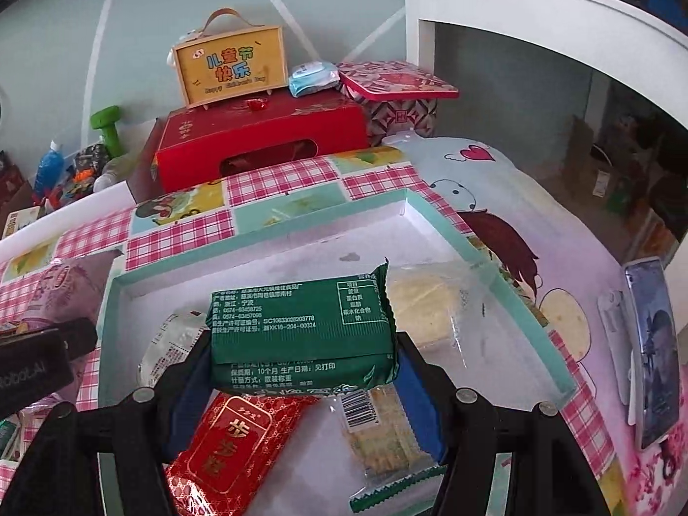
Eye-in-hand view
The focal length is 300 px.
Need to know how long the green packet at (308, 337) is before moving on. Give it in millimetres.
68 millimetres, roughly.
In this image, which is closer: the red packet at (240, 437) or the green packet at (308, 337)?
I'd say the green packet.
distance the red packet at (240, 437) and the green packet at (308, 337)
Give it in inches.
Around 3.9 inches.
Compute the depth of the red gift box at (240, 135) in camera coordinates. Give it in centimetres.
41.7 centimetres or so.
